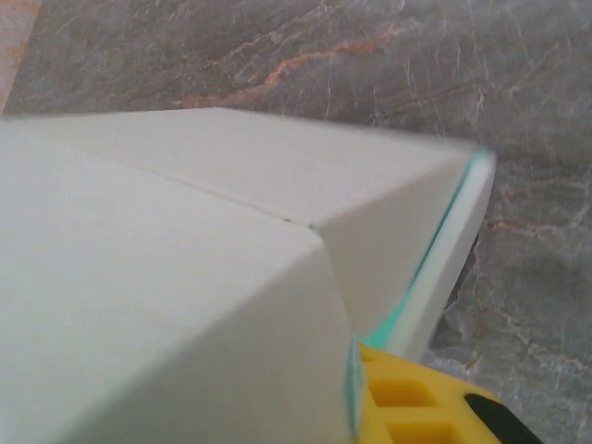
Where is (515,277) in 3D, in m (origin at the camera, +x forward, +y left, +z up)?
(0.146, -0.088, -0.024)

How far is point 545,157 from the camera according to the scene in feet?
0.481

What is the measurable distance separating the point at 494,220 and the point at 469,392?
0.353 feet

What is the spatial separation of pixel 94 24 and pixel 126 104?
0.445 ft

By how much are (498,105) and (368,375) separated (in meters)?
0.141

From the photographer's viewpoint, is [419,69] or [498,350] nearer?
[498,350]

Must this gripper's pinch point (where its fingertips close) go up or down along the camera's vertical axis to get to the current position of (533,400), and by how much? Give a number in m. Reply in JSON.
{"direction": "down", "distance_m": 0.034}

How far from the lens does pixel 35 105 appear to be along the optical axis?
434 mm

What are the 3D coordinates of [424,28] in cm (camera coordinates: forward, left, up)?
(18.4, -6.4, 9.8)

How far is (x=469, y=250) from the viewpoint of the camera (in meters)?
0.153

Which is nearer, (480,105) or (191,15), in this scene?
(480,105)

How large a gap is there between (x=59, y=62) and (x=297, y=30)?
34.1 centimetres

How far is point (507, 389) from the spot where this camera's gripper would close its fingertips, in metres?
0.100

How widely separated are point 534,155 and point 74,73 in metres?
0.441

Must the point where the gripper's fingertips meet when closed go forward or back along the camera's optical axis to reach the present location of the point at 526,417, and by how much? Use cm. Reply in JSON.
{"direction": "forward", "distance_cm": 4.3}

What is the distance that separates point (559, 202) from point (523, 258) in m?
0.026

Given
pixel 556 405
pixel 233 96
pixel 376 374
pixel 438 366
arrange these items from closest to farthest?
pixel 376 374 < pixel 556 405 < pixel 438 366 < pixel 233 96

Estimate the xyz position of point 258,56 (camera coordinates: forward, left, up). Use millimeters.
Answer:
(244, 28, 110)

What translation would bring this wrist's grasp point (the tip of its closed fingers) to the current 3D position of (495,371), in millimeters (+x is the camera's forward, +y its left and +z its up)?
(51, -78, -26)

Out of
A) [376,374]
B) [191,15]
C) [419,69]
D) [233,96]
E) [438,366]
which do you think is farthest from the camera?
[191,15]

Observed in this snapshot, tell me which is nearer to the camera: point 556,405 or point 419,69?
point 556,405

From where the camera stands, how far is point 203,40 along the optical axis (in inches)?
10.98

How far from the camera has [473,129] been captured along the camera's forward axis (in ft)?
0.536

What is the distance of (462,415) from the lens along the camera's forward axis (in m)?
0.057

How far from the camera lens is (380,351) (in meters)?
0.080

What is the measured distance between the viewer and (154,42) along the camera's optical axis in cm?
31.6

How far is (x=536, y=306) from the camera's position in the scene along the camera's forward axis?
0.140 metres
